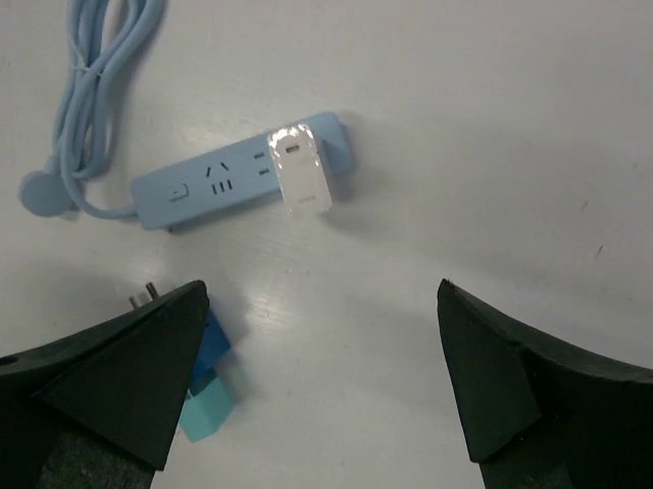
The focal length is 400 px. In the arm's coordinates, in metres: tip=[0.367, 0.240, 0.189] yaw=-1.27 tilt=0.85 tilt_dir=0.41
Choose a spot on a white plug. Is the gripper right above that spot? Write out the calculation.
White plug: pixel (296, 150)
Spot straight below the gripper: (359, 257)
Error right in the image ~ -0.031 m
Error up in the image ~ 0.071 m
Image right, in the arm's axes = (cos(yaw), sin(yaw)) = (cos(-1.27), sin(-1.27)) = (0.296, -0.955)
Image up, in the arm's axes = (-sin(yaw), cos(yaw)) = (0.955, 0.296)
Move = error right * image right + error up * image up = -0.031 * (0.296, -0.955) + 0.071 * (0.955, 0.296) = (0.059, 0.051) m
Goal = tip + move = (0.367, 0.240) + (0.059, 0.051) = (0.426, 0.291) m
Distance to move = sqrt(0.059**2 + 0.051**2) = 0.078 m
Lined up (within 0.02 m)? 0.078 >= 0.02, so no
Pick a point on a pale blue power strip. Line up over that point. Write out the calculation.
Pale blue power strip: pixel (235, 173)
Spot straight below the gripper: (359, 257)
Error right in the image ~ -0.092 m
Error up in the image ~ 0.065 m
Image right, in the arm's axes = (cos(yaw), sin(yaw)) = (cos(-1.27), sin(-1.27)) = (0.296, -0.955)
Image up, in the arm's axes = (-sin(yaw), cos(yaw)) = (0.955, 0.296)
Move = error right * image right + error up * image up = -0.092 * (0.296, -0.955) + 0.065 * (0.955, 0.296) = (0.035, 0.107) m
Goal = tip + move = (0.367, 0.240) + (0.035, 0.107) = (0.402, 0.347) m
Distance to move = sqrt(0.035**2 + 0.107**2) = 0.113 m
Lined up before the move (within 0.02 m)? 0.113 >= 0.02, so no
